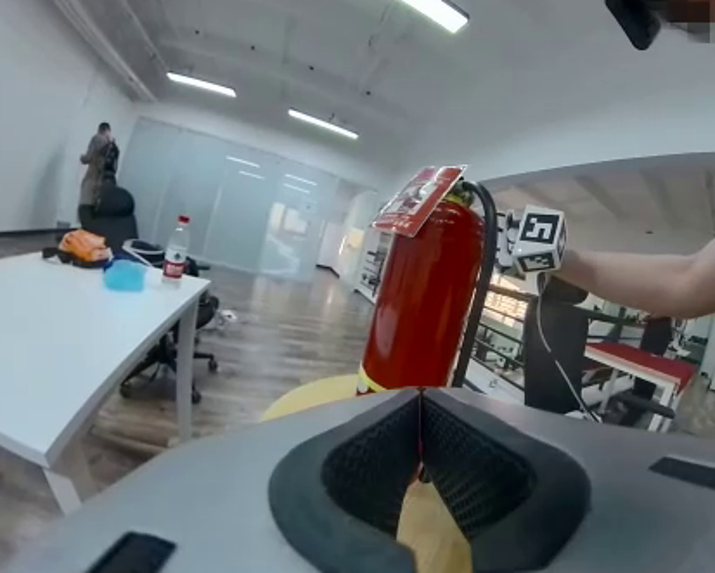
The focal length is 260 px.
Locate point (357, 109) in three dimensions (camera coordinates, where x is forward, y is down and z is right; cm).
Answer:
(443.1, -336.5, -13.0)

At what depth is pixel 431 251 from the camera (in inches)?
12.00

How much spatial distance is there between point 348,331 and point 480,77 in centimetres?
382.1

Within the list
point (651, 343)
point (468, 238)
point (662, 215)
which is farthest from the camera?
point (662, 215)

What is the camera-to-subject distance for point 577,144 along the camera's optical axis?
4.924 ft

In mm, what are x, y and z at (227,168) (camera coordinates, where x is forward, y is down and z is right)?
(4765, -2213, -2615)

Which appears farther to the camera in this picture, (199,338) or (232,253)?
(232,253)

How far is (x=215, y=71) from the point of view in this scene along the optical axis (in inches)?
154.82

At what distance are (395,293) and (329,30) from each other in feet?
13.71

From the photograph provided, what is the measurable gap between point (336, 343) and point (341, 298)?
2236mm

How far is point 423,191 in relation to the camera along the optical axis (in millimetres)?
327

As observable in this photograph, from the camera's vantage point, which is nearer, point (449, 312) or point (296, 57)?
point (449, 312)

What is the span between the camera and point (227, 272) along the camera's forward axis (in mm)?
4746

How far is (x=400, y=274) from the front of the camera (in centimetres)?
32.6

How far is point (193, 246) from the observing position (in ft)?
15.99

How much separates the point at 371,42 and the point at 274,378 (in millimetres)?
3937

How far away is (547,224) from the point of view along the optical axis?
0.30 metres

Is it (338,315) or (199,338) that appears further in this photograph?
(338,315)

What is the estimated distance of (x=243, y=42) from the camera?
3274 mm

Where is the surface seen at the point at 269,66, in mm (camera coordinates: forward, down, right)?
(3673, -3688, -1720)

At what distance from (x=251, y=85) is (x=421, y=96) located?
3.37m

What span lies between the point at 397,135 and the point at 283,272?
3.79 meters

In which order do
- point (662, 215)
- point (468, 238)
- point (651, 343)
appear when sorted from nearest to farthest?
1. point (468, 238)
2. point (651, 343)
3. point (662, 215)
